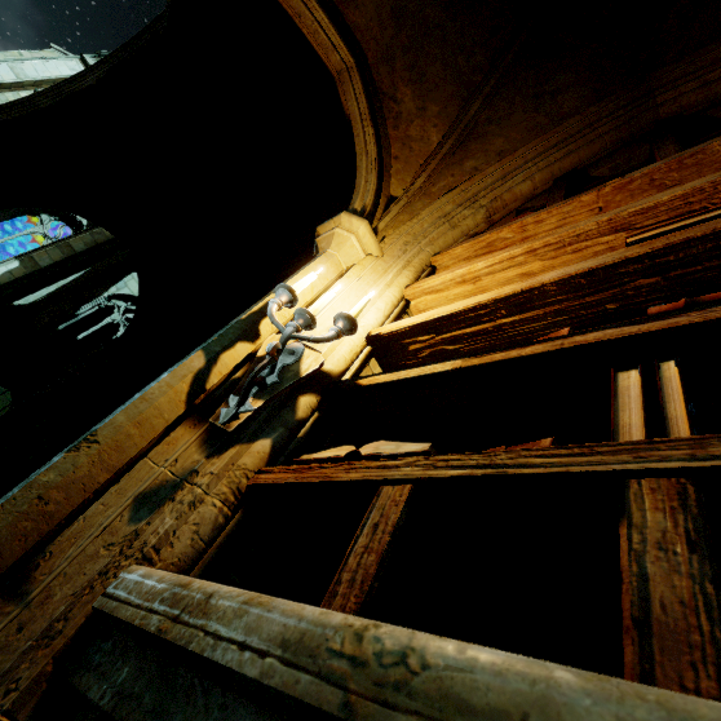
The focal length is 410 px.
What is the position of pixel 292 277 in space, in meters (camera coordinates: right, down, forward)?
(-0.42, -0.51, 2.55)

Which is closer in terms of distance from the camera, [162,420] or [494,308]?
[162,420]

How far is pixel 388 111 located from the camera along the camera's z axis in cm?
399

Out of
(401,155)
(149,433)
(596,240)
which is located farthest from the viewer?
(401,155)

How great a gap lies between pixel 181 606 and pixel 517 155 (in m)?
3.99

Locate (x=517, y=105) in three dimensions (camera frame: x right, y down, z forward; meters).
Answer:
(1.46, -2.38, 3.96)

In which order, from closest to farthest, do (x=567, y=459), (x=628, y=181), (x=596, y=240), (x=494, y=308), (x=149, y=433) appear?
(x=567, y=459) → (x=149, y=433) → (x=494, y=308) → (x=596, y=240) → (x=628, y=181)

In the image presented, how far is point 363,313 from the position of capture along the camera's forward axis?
8.16 ft

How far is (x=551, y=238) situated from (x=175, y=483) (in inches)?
83.3

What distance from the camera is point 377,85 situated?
3.97m

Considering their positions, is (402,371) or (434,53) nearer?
(402,371)

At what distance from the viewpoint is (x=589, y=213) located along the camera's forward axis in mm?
2554

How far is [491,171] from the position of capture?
11.9 feet

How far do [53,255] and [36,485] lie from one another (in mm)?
15915

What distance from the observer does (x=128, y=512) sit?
139 centimetres

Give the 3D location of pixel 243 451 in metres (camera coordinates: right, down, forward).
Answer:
(-0.47, 0.37, 1.65)

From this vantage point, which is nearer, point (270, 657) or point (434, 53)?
point (270, 657)

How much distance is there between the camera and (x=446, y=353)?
7.10 ft

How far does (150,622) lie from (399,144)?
4072 mm

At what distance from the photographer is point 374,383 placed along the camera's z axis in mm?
1760

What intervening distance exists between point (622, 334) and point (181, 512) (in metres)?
1.52

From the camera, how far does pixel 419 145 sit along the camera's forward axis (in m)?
3.98

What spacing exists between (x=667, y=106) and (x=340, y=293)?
3.08 meters
